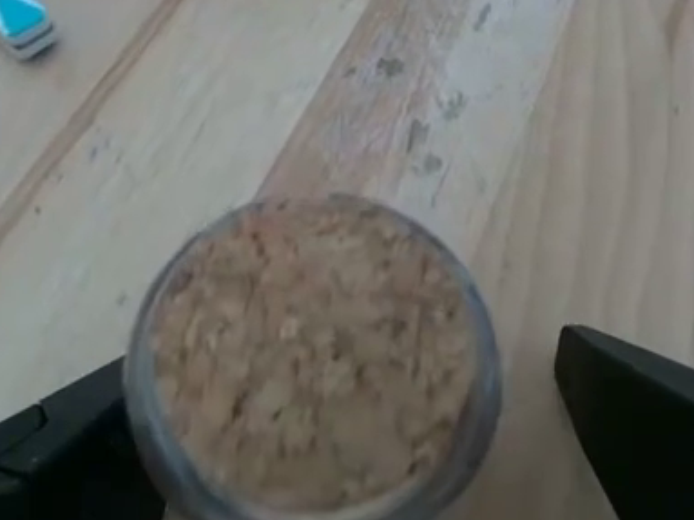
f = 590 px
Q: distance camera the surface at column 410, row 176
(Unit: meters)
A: It's 0.111 meters away.
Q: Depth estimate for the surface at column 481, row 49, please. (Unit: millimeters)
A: 119 millimeters, roughly.
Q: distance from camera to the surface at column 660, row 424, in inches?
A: 3.2 inches, roughly.
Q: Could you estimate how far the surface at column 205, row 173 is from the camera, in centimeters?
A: The surface at column 205, row 173 sits about 11.1 centimeters away.
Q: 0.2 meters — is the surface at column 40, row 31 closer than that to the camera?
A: yep
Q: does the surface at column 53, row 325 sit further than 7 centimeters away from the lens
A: yep
